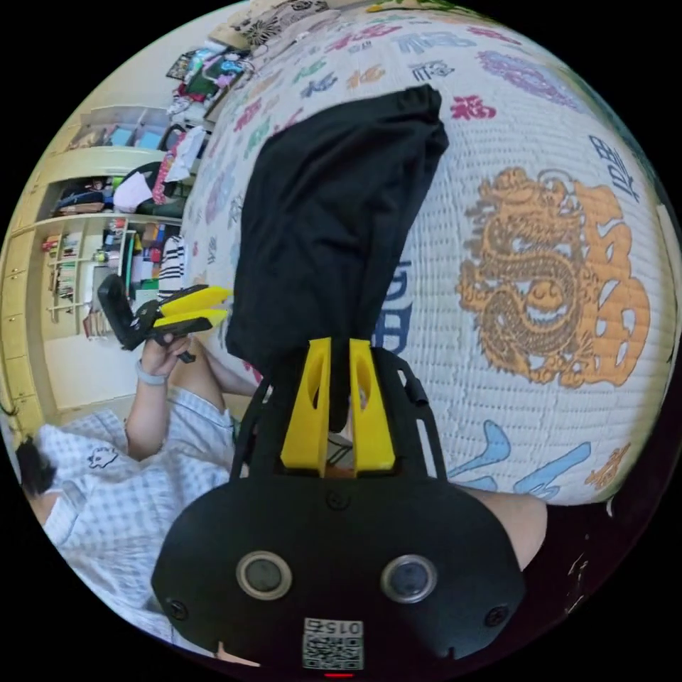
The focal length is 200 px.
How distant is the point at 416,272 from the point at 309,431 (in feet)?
0.413

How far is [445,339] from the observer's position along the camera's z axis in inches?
4.95

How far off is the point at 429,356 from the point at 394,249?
8.4 cm

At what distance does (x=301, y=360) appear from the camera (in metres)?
0.100

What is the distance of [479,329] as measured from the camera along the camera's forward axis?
0.111 m

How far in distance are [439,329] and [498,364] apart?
47 millimetres

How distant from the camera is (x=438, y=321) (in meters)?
0.128

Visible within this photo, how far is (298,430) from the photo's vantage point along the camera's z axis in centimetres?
6.8

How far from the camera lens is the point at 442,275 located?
12.2cm

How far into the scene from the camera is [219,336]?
34.2 cm

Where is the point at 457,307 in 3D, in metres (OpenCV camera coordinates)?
(0.078, -0.026, 0.118)

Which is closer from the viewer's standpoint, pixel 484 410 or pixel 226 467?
pixel 484 410

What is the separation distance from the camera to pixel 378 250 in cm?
14.1

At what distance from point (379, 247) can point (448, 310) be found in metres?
0.069

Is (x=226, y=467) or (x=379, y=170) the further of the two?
(x=226, y=467)

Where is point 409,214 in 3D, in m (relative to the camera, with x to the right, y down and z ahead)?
(0.052, -0.100, 0.127)

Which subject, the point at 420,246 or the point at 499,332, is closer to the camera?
the point at 499,332
